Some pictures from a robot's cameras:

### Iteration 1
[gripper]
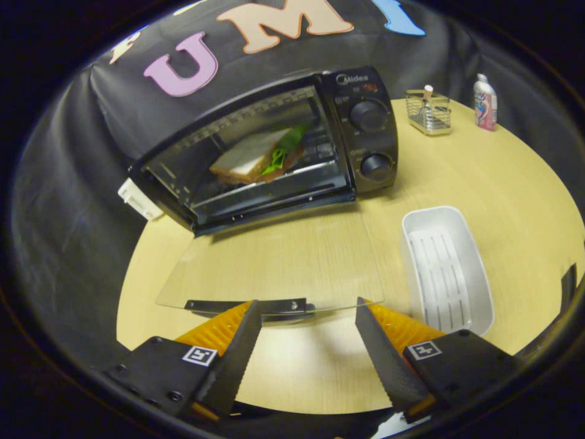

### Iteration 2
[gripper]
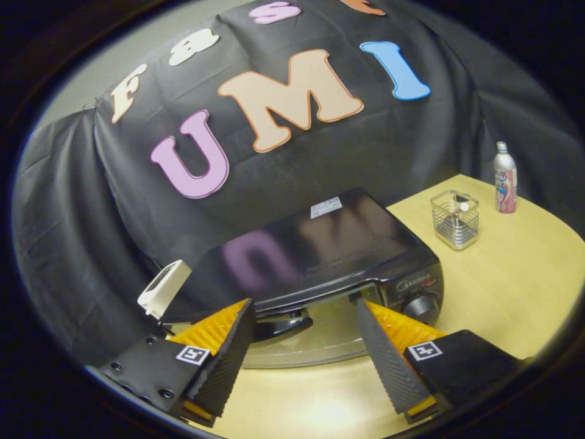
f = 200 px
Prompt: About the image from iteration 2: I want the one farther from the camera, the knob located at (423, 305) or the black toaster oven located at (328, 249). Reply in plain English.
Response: Between the knob located at (423, 305) and the black toaster oven located at (328, 249), the more distant from the lens is the black toaster oven.


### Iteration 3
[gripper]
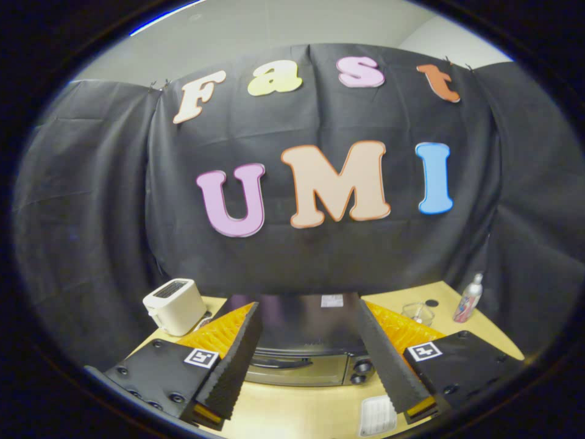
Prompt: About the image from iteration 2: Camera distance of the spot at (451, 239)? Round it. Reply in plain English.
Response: The spot at (451, 239) is at a depth of 33 cm.

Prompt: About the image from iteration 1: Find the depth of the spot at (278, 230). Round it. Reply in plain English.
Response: The camera is separated from the spot at (278, 230) by 30 cm.

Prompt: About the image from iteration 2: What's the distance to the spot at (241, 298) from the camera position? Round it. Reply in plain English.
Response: The range from the camera to the spot at (241, 298) is 18 cm.

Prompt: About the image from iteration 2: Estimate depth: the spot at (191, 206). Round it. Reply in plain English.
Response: The z-distance from the camera to the spot at (191, 206) is 68 cm.

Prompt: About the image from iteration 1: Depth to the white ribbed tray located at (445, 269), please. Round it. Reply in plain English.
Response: The range from the camera to the white ribbed tray located at (445, 269) is 17 cm.

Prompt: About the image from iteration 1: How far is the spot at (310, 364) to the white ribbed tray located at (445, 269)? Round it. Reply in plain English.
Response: The spot at (310, 364) and the white ribbed tray located at (445, 269) are 19 cm apart.

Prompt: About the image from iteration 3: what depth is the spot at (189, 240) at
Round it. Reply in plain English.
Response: The estimated depth of the spot at (189, 240) from the camera is 82 cm.

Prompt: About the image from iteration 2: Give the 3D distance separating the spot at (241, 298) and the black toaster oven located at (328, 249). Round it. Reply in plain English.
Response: Going straight from the spot at (241, 298) to the black toaster oven located at (328, 249) covers 10 cm.

